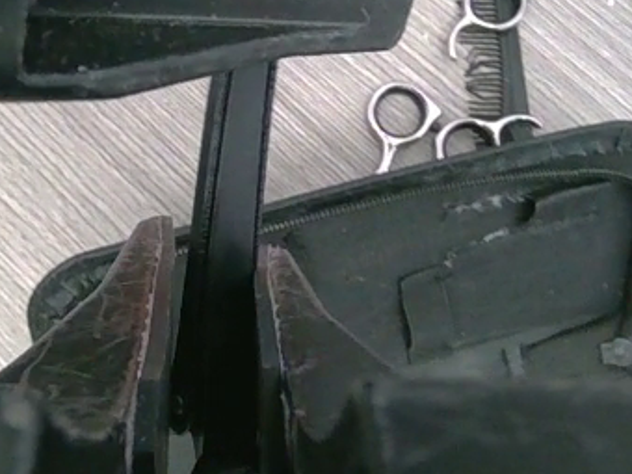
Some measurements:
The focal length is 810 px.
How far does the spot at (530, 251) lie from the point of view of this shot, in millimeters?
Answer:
287 millimeters
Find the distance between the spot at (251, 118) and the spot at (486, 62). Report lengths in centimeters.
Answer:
24.7 centimeters
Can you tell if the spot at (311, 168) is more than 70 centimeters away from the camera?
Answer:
no
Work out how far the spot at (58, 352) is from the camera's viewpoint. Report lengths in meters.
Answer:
0.087 meters
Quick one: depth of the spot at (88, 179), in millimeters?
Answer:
312 millimeters
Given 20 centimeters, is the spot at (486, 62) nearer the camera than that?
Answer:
no
